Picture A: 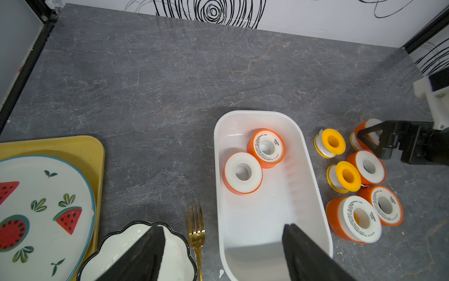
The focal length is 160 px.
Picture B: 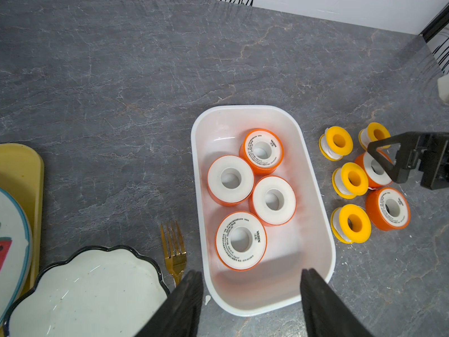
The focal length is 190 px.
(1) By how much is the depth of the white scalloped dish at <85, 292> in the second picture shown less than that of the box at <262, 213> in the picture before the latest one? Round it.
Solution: 3 in
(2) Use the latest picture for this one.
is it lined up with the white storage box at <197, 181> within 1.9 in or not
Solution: No
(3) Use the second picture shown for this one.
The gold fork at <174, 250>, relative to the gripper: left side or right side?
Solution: Left
